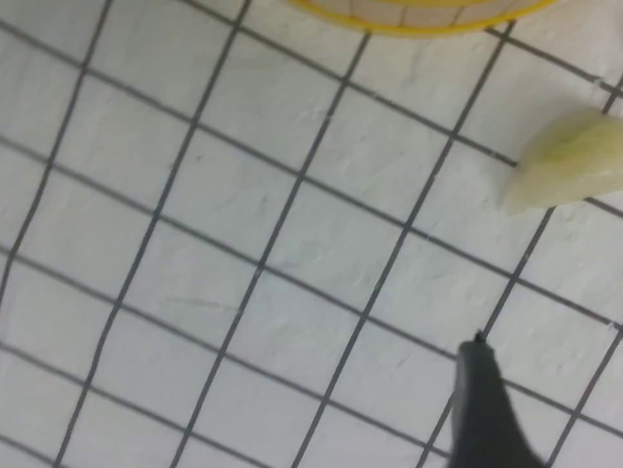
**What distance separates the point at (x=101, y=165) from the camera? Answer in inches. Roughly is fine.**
10 inches

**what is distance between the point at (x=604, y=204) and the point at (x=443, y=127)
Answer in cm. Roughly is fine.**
7 centimeters

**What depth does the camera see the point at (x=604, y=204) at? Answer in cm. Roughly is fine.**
23 centimeters

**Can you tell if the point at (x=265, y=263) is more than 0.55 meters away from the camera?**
No

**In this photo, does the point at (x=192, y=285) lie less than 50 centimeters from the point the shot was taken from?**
Yes

